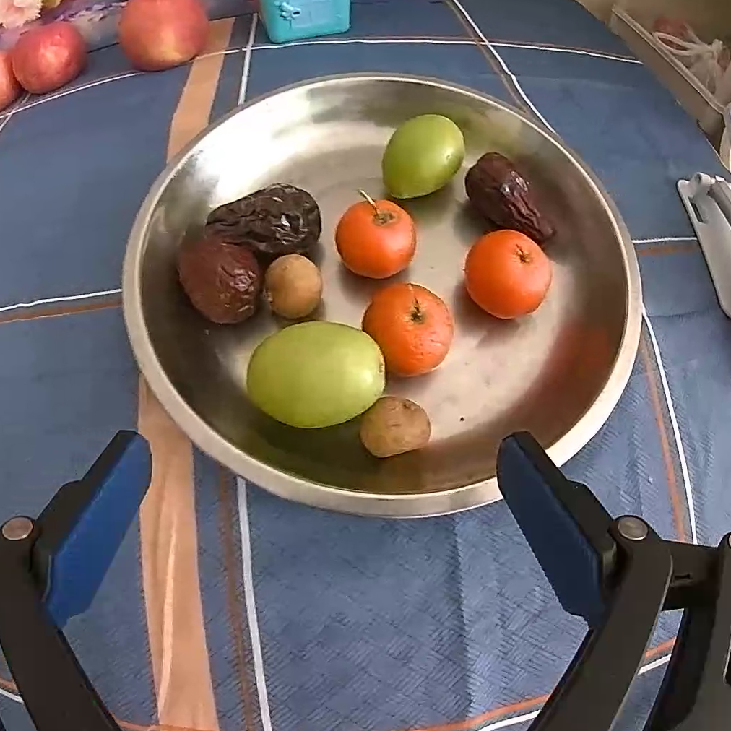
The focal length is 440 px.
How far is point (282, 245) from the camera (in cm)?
18.6
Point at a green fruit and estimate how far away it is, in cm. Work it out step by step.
Pixel: (313, 375)
Edge pixels: (247, 374), (384, 374)
Apparent span = 384 - 247 = 137 px
Real span ≈ 4.8 cm
Depth = focal length · real span / apparent span = 440 · 4.8 / 137 = 15.4 cm
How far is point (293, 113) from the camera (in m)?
0.229
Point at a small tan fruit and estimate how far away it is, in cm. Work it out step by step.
Pixel: (396, 427)
Edge pixels: (359, 434), (427, 415)
Apparent span = √((427 - 359)² + (434 - 415)²) = 71 px
Real span ≈ 2.5 cm
Depth = focal length · real span / apparent span = 440 · 2.5 / 71 = 15.5 cm
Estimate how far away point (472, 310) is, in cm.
19.0
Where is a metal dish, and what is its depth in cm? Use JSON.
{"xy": [549, 375], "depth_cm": 16.8}
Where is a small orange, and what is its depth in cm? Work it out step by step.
Pixel: (409, 322)
Edge pixels: (385, 286), (435, 368)
Apparent span = √((435 - 385)² + (368 - 286)²) = 96 px
Real span ≈ 3.6 cm
Depth = focal length · real span / apparent span = 440 · 3.6 / 96 = 16.5 cm
